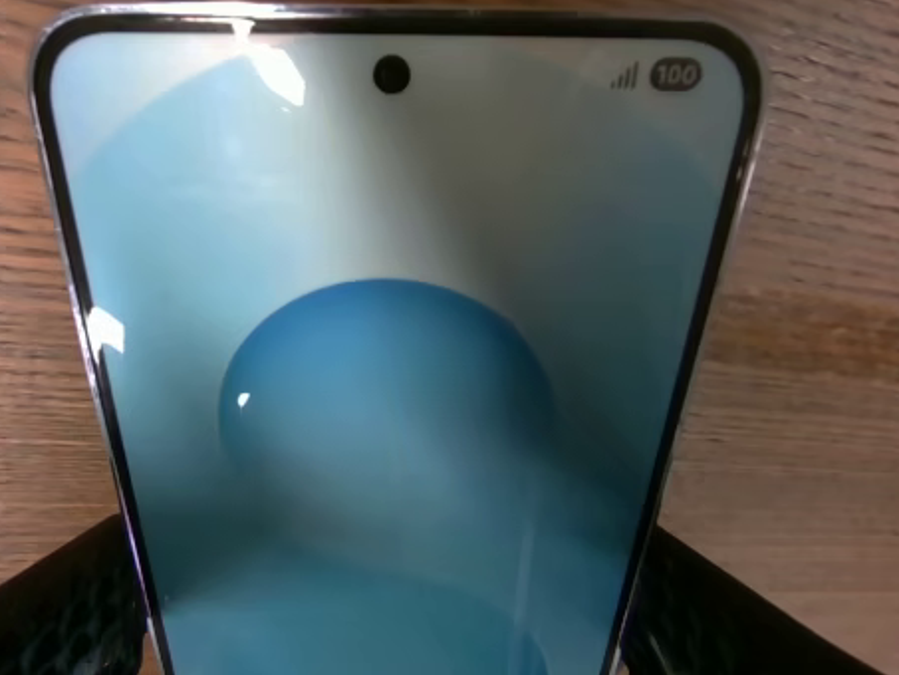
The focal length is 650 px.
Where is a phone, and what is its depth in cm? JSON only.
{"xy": [397, 201], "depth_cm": 6.1}
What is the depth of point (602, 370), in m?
0.069
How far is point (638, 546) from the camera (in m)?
0.081
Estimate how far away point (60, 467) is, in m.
0.107
